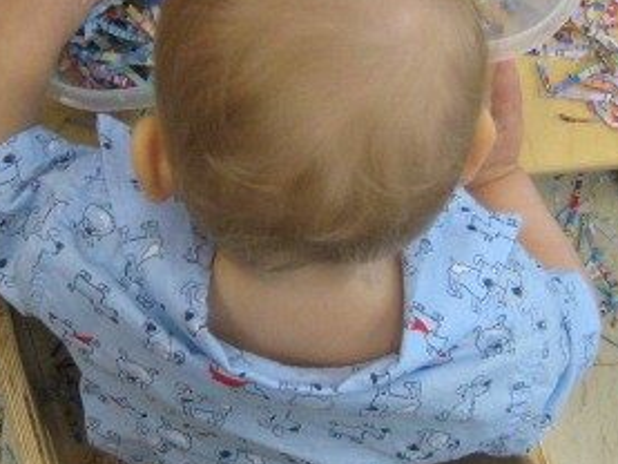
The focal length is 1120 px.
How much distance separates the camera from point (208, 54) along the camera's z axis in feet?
2.10

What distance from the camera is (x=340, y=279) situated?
0.80m

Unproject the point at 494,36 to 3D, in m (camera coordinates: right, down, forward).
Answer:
(0.15, -0.16, 0.94)

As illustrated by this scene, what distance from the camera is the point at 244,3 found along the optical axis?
2.08ft

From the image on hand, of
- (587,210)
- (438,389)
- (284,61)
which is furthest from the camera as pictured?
(587,210)

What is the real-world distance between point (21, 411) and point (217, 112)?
401 mm

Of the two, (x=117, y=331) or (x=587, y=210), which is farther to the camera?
(x=587, y=210)

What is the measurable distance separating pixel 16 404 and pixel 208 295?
0.21 metres

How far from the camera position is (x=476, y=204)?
96 centimetres

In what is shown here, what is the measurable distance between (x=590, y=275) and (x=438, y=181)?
99 centimetres

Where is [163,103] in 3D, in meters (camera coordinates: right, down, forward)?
(-0.09, -0.08, 0.69)

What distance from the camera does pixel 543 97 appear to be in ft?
3.19

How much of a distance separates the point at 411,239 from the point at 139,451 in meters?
0.44

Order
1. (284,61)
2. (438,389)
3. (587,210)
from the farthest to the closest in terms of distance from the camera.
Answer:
(587,210)
(438,389)
(284,61)

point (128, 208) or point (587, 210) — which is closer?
point (128, 208)

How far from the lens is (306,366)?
0.84 metres

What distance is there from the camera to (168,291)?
0.83m

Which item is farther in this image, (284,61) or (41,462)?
(41,462)

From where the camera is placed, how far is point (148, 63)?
3.09 feet

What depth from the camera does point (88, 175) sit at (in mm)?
885

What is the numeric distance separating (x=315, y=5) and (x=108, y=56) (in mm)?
365

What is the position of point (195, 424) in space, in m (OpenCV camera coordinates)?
(-0.09, 0.16, 0.94)

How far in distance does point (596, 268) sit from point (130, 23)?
0.91 meters
